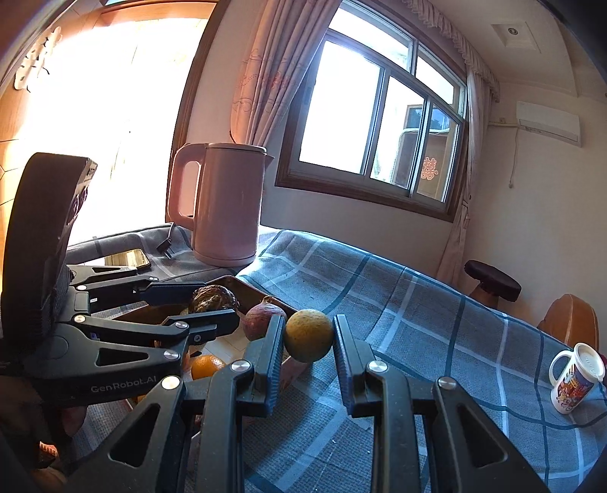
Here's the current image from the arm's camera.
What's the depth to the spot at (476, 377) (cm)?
around 24.0 centimetres
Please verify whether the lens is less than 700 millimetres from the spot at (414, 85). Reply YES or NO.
NO
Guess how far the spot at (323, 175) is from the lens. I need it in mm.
around 1305 millimetres
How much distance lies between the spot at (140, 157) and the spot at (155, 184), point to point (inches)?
around 6.6 inches
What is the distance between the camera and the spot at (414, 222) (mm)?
around 1756 millimetres
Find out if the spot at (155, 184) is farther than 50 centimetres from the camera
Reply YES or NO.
YES
